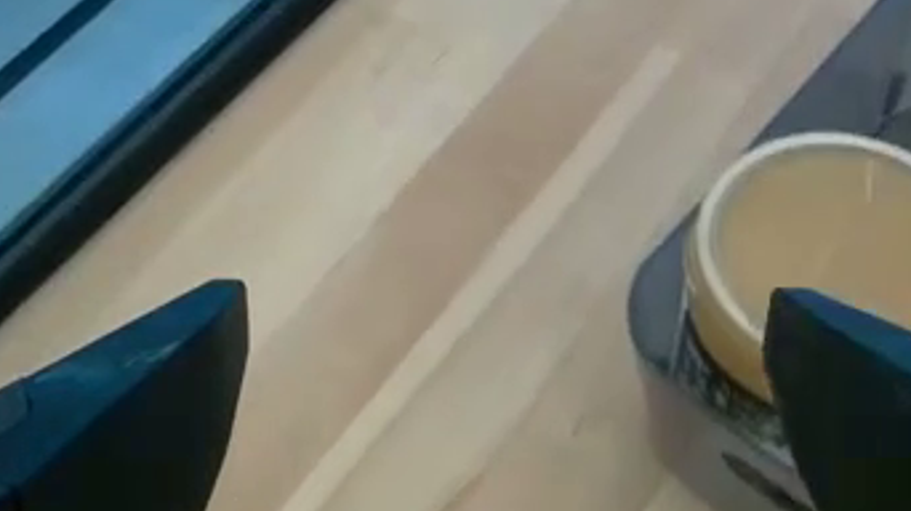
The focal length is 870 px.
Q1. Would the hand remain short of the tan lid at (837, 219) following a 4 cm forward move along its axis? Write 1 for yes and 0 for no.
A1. 1

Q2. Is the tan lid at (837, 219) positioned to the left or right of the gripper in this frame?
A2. right

